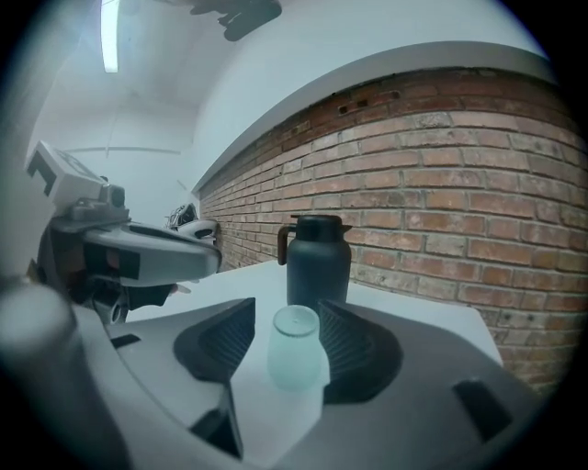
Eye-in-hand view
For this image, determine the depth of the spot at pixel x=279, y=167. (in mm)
Around 633 millimeters.

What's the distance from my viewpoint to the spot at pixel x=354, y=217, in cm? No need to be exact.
Around 41 centimeters.

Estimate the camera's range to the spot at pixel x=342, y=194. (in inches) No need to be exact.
Around 17 inches.

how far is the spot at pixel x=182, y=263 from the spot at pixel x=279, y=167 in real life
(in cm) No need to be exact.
Around 65 centimeters.

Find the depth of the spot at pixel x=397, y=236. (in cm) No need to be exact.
Around 33 centimeters.

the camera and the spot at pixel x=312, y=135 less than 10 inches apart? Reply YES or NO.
NO.

